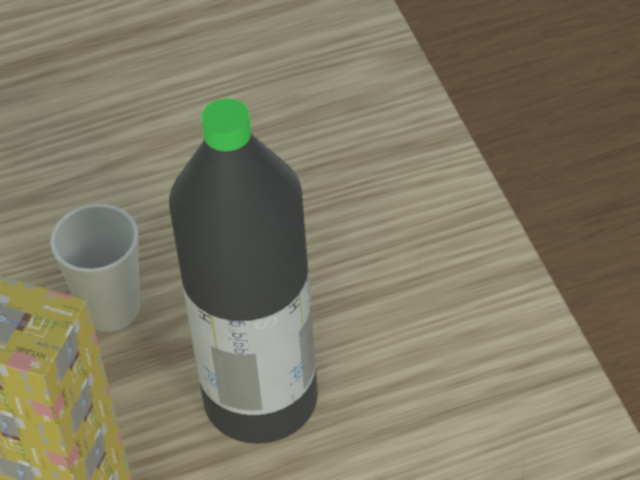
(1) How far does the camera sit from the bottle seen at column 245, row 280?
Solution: about 111 cm
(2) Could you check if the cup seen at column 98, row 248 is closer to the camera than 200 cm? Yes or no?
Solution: yes
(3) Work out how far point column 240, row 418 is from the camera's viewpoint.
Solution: about 124 cm
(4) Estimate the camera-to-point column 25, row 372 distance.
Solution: about 96 cm
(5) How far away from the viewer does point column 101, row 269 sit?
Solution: about 126 cm
